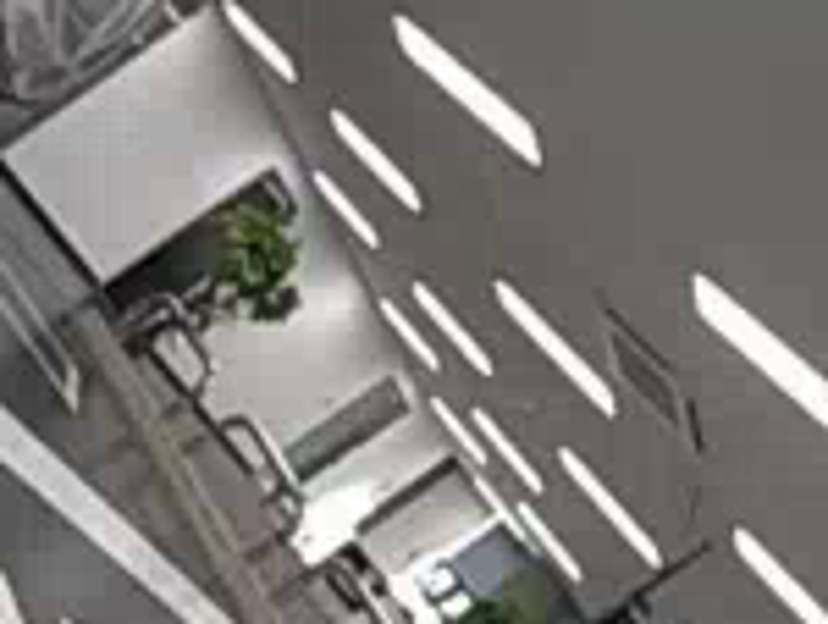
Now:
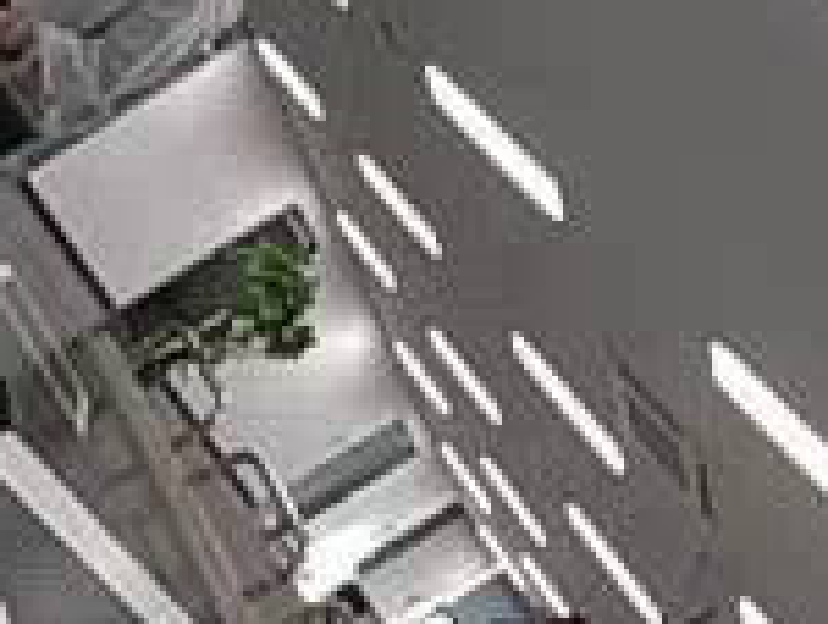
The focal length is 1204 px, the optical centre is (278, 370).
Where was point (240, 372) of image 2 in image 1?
[227, 338]
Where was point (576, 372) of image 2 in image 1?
[563, 317]
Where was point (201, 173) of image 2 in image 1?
[176, 142]
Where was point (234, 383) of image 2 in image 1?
[222, 350]
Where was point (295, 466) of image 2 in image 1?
[288, 429]
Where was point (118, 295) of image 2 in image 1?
[101, 269]
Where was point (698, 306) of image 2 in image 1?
[677, 237]
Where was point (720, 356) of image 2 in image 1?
[703, 289]
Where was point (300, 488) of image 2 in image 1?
[295, 451]
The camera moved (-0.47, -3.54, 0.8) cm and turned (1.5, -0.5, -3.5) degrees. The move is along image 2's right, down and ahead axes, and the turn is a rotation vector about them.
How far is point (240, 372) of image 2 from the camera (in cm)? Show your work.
Same point in image 1: (227, 338)
Lens distortion: small
Corrected for the turn = (227, 338) rotated by (-1.5, 0.5, 3.5) degrees = (239, 367)
Disparity in y = 367 - 372 = -5 px, too small to triangulate
Depth by eye ≈ 815.2 cm
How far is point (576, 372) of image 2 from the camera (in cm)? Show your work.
Same point in image 1: (563, 317)
Lens distortion: small
Corrected for the turn = (563, 317) rotated by (-1.5, 0.5, 3.5) degrees = (576, 366)
Disparity in y = 366 - 372 = -6 px, too small to triangulate
Depth by eye ≈ 697.9 cm
